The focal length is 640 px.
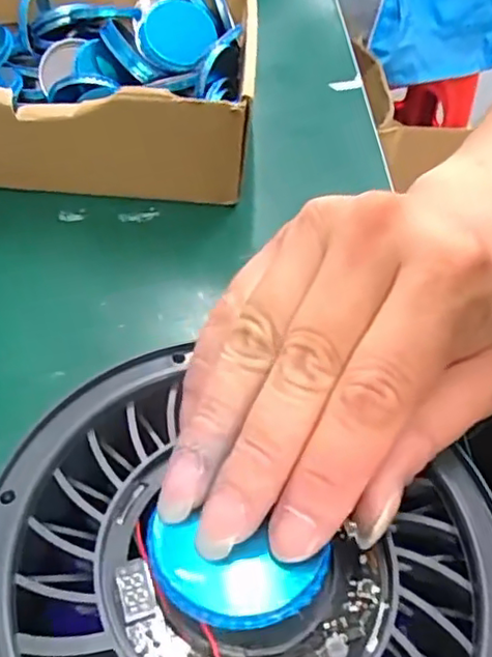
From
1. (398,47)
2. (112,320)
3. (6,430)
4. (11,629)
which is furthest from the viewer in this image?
(398,47)

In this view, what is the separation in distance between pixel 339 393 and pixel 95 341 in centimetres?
16.9

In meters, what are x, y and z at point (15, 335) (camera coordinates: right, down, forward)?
(-0.110, 0.003, 0.299)

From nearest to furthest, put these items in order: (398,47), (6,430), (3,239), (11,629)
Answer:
(11,629) → (6,430) → (3,239) → (398,47)

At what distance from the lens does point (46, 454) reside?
0.592ft

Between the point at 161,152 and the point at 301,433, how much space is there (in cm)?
22.8

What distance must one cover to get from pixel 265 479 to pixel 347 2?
3.919ft

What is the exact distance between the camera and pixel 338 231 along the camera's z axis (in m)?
0.174

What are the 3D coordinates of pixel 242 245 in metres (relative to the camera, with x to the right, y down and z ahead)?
(-0.002, -0.047, 0.357)

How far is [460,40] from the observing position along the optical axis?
3.804 ft

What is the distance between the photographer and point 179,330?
30.9 cm

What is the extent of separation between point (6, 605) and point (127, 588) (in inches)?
1.16

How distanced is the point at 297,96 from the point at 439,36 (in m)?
0.852

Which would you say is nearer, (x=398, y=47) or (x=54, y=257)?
(x=54, y=257)

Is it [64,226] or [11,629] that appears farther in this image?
[64,226]

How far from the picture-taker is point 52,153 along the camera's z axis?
0.345m

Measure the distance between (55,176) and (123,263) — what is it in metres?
0.069

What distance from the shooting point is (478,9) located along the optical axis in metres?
1.110

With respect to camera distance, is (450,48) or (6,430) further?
(450,48)

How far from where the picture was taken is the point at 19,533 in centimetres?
16.8

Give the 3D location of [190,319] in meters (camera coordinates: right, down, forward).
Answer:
(-0.028, -0.005, 0.311)

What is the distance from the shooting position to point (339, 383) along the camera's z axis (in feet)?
0.530

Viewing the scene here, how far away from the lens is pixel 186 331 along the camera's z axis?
30.9 centimetres
